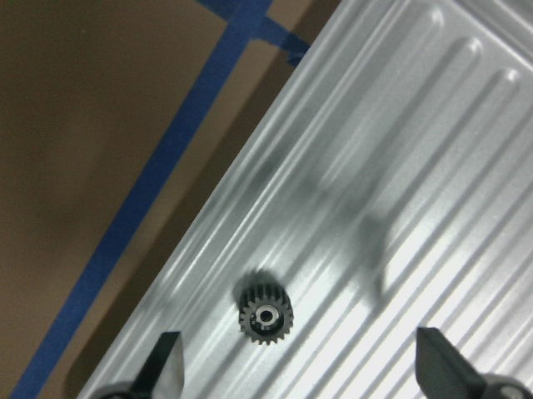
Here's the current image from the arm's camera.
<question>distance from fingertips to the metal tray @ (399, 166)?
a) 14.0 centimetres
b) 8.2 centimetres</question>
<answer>b) 8.2 centimetres</answer>
